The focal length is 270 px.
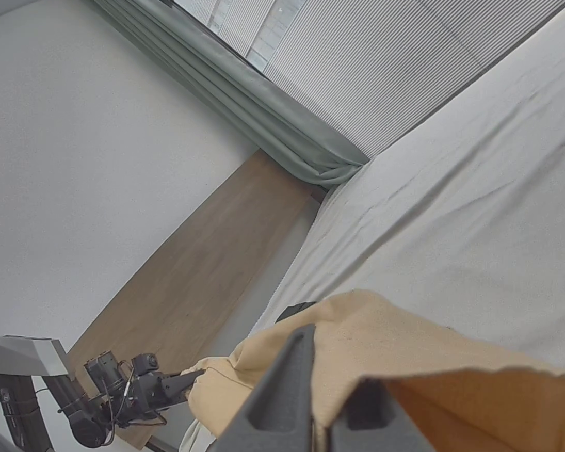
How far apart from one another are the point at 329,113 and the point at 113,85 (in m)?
1.24

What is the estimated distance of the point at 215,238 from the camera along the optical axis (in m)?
1.18

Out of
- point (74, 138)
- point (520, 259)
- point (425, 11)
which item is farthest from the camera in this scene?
point (74, 138)

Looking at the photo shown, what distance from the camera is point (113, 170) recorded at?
1121 mm

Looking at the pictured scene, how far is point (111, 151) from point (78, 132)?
0.686ft

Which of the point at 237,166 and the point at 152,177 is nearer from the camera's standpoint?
the point at 152,177

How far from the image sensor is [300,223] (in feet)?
4.62

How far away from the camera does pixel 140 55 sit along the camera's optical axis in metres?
1.41

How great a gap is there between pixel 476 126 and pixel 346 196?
68.0cm

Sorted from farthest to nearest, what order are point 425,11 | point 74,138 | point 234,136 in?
1. point 234,136
2. point 74,138
3. point 425,11

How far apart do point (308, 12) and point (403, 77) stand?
0.55 meters

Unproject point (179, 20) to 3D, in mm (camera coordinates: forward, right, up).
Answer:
(1171, -605, 1090)

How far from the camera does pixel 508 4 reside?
1.880ft

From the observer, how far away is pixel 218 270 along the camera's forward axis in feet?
3.72

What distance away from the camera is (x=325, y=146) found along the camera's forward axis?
4.320ft

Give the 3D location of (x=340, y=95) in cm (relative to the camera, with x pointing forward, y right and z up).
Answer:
(123.6, 28.9, 66.0)

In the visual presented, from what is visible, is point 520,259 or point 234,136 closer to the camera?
point 520,259

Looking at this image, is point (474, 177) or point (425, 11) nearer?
point (474, 177)

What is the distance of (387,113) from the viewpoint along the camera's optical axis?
1.17 m

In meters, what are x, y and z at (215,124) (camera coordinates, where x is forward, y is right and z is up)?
(1.459, -0.397, 0.574)

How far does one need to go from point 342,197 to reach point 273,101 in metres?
0.59

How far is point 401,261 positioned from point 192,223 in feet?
2.98

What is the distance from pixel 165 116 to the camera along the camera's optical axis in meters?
1.34
